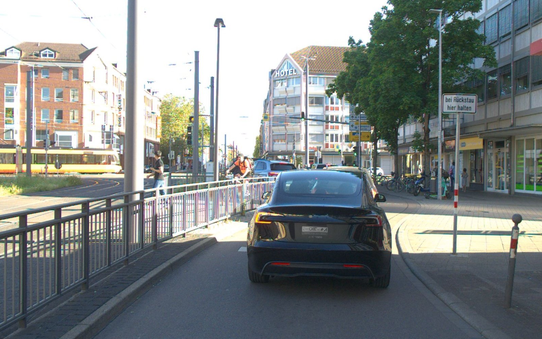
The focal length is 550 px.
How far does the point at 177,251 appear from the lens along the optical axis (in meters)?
8.91

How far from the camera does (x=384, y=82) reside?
27.2 metres

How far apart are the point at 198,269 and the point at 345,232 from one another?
8.80 ft

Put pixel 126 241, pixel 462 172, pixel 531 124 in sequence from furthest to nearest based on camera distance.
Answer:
pixel 462 172, pixel 531 124, pixel 126 241

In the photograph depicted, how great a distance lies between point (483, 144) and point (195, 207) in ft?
86.5

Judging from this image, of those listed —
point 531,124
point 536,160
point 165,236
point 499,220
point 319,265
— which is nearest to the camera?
point 319,265

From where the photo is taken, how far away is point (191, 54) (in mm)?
24168

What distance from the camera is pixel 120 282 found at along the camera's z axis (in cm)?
654

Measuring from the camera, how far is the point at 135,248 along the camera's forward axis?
771cm

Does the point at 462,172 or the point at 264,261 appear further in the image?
the point at 462,172

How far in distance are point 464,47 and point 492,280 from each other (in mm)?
24895

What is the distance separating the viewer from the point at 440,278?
7336 mm

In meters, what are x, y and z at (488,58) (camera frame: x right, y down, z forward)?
(10.97, -5.30, 27.34)

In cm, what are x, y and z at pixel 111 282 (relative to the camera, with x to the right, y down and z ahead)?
(-188, 127, 654)

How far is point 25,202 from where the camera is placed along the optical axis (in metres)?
19.7

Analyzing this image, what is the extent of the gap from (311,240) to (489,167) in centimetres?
2900

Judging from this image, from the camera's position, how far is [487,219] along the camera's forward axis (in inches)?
624

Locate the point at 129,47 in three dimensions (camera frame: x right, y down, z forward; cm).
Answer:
(-250, -207, 979)

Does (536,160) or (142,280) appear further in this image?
(536,160)

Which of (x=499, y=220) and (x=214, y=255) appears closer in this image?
(x=214, y=255)

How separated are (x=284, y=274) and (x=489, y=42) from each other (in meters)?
30.0

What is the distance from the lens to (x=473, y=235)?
12.0 metres

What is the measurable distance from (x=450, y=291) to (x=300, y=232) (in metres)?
2.12
